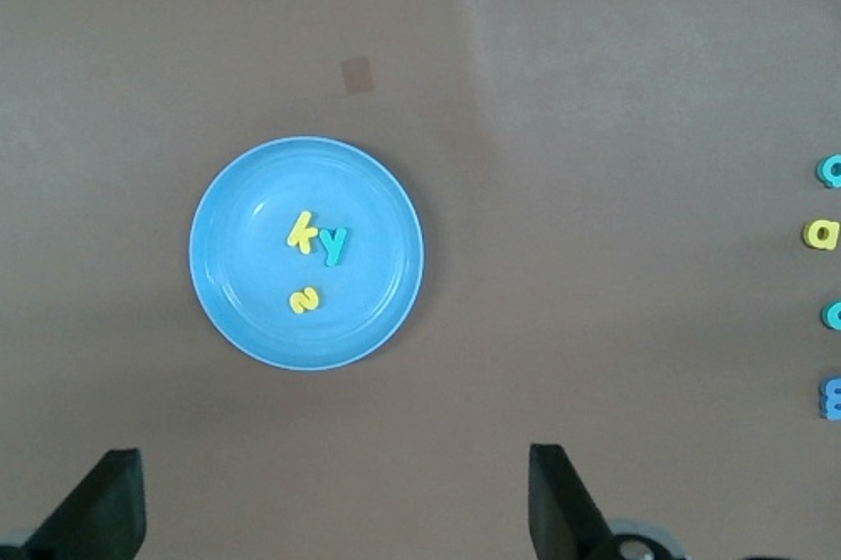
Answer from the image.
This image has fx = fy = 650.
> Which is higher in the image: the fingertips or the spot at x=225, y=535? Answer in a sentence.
In the image, the fingertips appear higher than the spot at x=225, y=535.
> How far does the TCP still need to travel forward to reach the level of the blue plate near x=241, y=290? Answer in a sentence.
The approach depth from the fingertips to the blue plate near x=241, y=290 is about 40.2 cm.
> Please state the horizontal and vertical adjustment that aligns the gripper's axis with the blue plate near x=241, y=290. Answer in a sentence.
The in-plane displacement from the gripper axis to the blue plate near x=241, y=290 amounts to 11.2 cm to the left and 4.1 cm down.
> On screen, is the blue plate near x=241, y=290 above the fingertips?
Yes.
